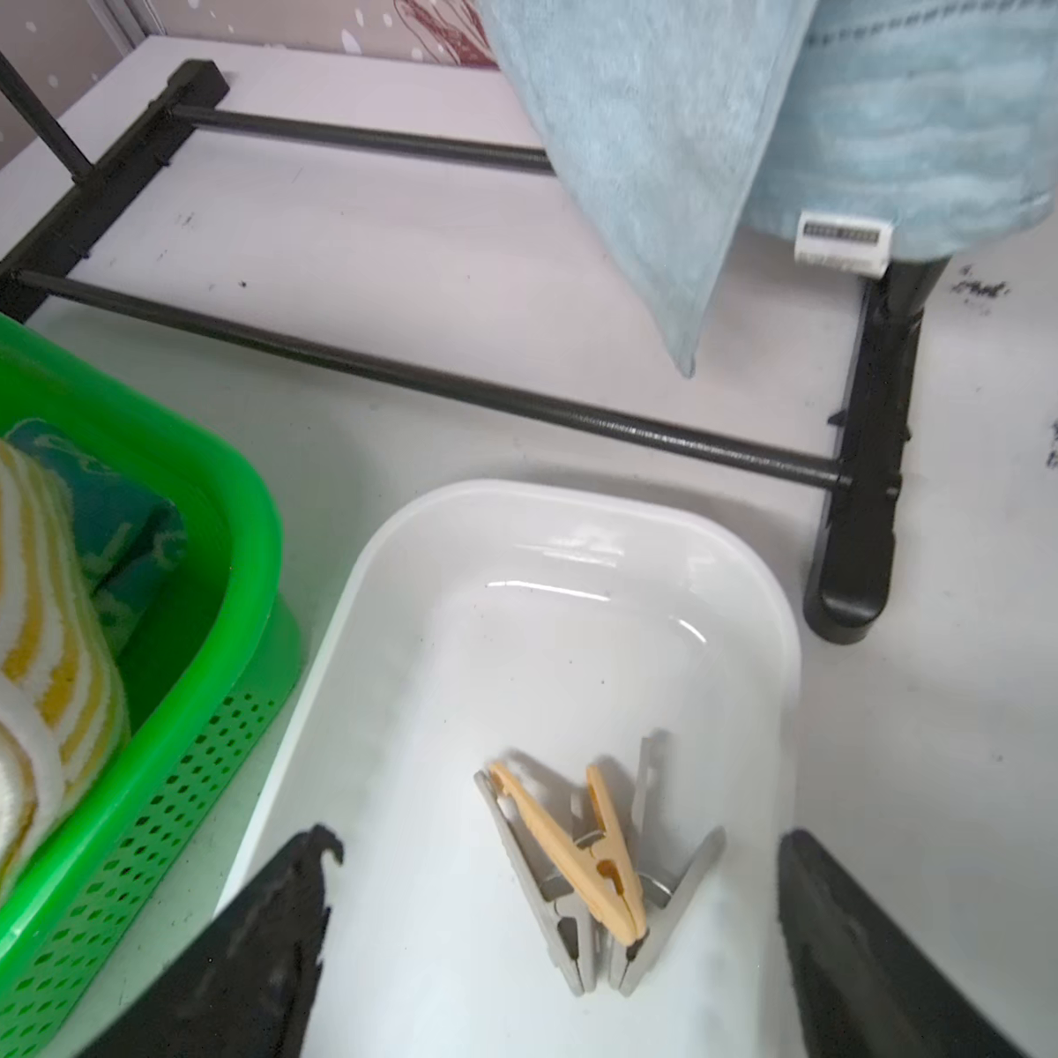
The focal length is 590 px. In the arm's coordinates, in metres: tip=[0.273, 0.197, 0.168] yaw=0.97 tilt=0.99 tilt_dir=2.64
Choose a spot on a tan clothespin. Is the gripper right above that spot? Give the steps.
Tan clothespin: at (598, 868)
Spot straight below the gripper: (606, 876)
Error right in the picture ~ -0.004 m
Error up in the picture ~ 0.002 m
Picture right, in the arm's axes = (cos(yaw), sin(yaw)) = (cos(0.97), sin(0.97)) = (0.565, 0.825)
Picture up, in the arm's axes = (-sin(yaw), cos(yaw)) = (-0.825, 0.565)
Move = error right * picture right + error up * picture up = -0.004 * (0.565, 0.825) + 0.002 * (-0.825, 0.565) = (-0.004, -0.002) m
New position = tip + move = (0.273, 0.197) + (-0.004, -0.002) = (0.269, 0.195) m
Distance to move = sqrt((-0.004)**2 + (-0.002)**2) = 0.004 m
Lined up (within 0.02 m)? 0.004 < 0.02, so yes
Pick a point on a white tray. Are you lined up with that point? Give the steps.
White tray: at (551, 622)
Spot straight below the gripper: (606, 876)
Error right in the picture ~ -0.023 m
Error up in the picture ~ 0.096 m
Picture right, in the arm's axes = (cos(yaw), sin(yaw)) = (cos(0.97), sin(0.97)) = (0.565, 0.825)
Picture up, in the arm's axes = (-sin(yaw), cos(yaw)) = (-0.825, 0.565)
Move = error right * picture right + error up * picture up = -0.023 * (0.565, 0.825) + 0.096 * (-0.825, 0.565) = (-0.092, 0.035) m
New position = tip + move = (0.273, 0.197) + (-0.092, 0.035) = (0.181, 0.232) m
Distance to move = sqrt((-0.092)**2 + 0.035**2) = 0.098 m
Lined up (within 0.02 m)? 0.098 >= 0.02, so no
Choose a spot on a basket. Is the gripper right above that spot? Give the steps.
Basket: at (222, 629)
Spot straight below the gripper: (606, 876)
Error right in the picture ~ -0.115 m
Error up in the picture ~ 0.062 m
Picture right, in the arm's axes = (cos(yaw), sin(yaw)) = (cos(0.97), sin(0.97)) = (0.565, 0.825)
Picture up, in the arm's axes = (-sin(yaw), cos(yaw)) = (-0.825, 0.565)
Move = error right * picture right + error up * picture up = -0.115 * (0.565, 0.825) + 0.062 * (-0.825, 0.565) = (-0.116, -0.060) m
New position = tip + move = (0.273, 0.197) + (-0.116, -0.060) = (0.157, 0.137) m
Distance to move = sqrt((-0.116)**2 + (-0.060)**2) = 0.131 m
Lined up (within 0.02 m)? 0.131 >= 0.02, so no
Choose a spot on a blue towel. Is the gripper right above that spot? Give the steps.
Blue towel: at (710, 112)
Spot straight below the gripper: (606, 876)
Error right in the picture ~ 0.048 m
Error up in the picture ~ 0.190 m
Picture right, in the arm's axes = (cos(yaw), sin(yaw)) = (cos(0.97), sin(0.97)) = (0.565, 0.825)
Picture up, in the arm's axes = (-sin(yaw), cos(yaw)) = (-0.825, 0.565)
Move = error right * picture right + error up * picture up = 0.048 * (0.565, 0.825) + 0.190 * (-0.825, 0.565) = (-0.130, 0.147) m
New position = tip + move = (0.273, 0.197) + (-0.130, 0.147) = (0.143, 0.344) m
Distance to move = sqrt((-0.130)**2 + 0.147**2) = 0.196 m
Lined up (within 0.02 m)? 0.196 >= 0.02, so no
